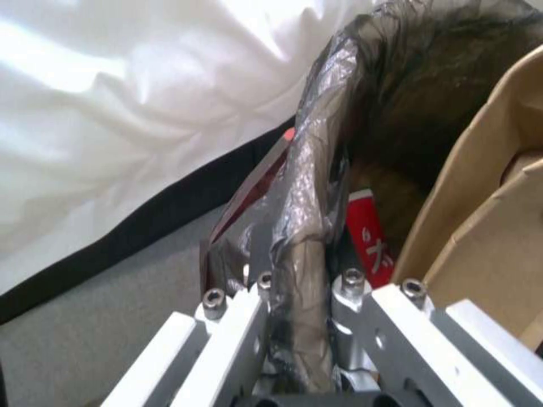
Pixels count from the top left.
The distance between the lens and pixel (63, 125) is 10 in.
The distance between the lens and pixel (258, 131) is 15 in.
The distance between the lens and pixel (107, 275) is 16 in.
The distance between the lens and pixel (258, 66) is 12 in.
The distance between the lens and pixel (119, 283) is 16 in.
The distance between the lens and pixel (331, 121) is 5 in.
